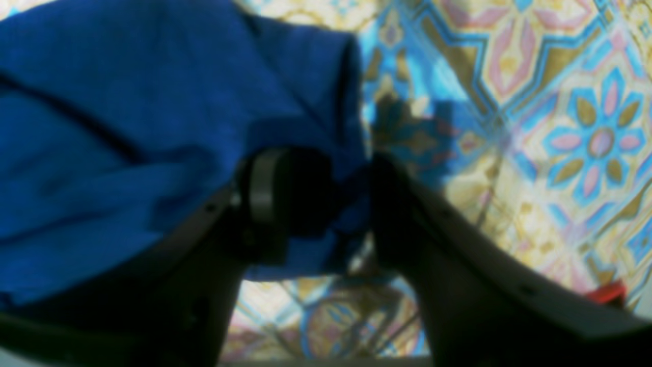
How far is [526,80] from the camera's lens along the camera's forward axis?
0.478ft

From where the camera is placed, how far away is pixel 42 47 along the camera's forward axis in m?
0.125

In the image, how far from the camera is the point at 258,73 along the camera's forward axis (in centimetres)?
11.8

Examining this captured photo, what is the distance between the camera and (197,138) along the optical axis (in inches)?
5.12

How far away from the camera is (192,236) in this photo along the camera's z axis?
0.073 meters

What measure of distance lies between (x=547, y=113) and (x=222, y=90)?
6.74 inches

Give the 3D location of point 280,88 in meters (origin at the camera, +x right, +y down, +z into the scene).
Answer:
(-0.019, -0.040, 0.118)

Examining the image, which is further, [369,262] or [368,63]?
[369,262]

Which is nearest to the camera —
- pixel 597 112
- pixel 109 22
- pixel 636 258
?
pixel 109 22

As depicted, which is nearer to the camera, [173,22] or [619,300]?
[173,22]

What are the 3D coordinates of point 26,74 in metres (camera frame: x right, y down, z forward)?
(-0.141, -0.052, 0.129)

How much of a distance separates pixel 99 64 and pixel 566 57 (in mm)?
232

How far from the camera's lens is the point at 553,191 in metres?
0.167

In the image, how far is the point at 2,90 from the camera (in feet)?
0.424

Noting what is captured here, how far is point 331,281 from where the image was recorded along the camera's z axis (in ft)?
0.583

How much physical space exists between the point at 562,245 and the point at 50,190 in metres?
0.285

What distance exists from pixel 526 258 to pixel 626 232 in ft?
0.236

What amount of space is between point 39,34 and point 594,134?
0.288 meters

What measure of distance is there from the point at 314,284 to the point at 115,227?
0.112 metres

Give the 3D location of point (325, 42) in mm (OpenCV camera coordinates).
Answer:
(0, -64, 125)

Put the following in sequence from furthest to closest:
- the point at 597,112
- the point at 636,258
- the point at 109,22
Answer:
the point at 636,258, the point at 597,112, the point at 109,22

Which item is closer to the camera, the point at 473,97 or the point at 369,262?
the point at 473,97

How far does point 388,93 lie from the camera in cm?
14.2
